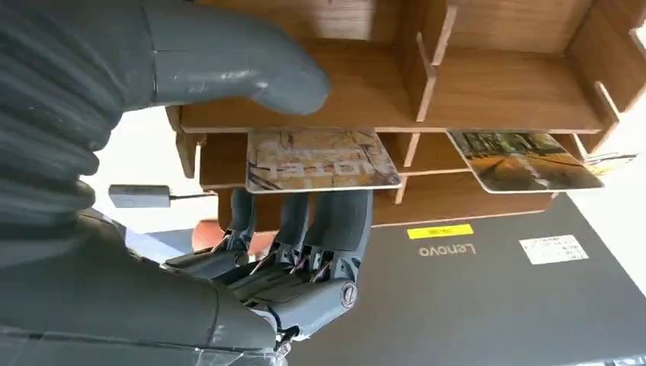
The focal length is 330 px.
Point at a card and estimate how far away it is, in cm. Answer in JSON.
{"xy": [321, 160], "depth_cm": 12.0}
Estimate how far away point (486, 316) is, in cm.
31.2
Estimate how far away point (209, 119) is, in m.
0.129
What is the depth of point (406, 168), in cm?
16.3
